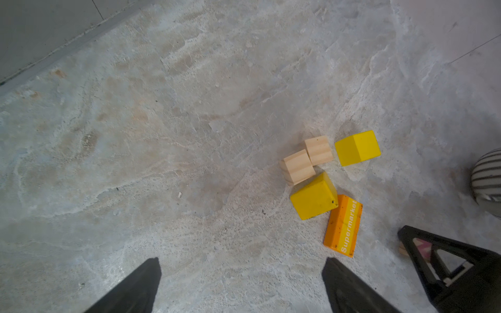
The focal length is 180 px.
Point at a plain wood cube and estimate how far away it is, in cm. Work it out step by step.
Position in the image: (296, 166)
Endpoints: (283, 174), (311, 162)
Apparent size = √((311 − 283)² + (174 − 162)²) = 30 px
Physical size ≈ 3.4 cm
Depth = focal length × physical size ÷ apparent size = 180 × 3.4 ÷ 30 = 20.4 cm
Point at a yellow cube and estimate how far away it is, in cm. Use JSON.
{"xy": [314, 200], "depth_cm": 18.8}
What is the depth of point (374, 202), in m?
0.226
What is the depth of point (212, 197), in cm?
18.3
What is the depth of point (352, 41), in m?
0.265
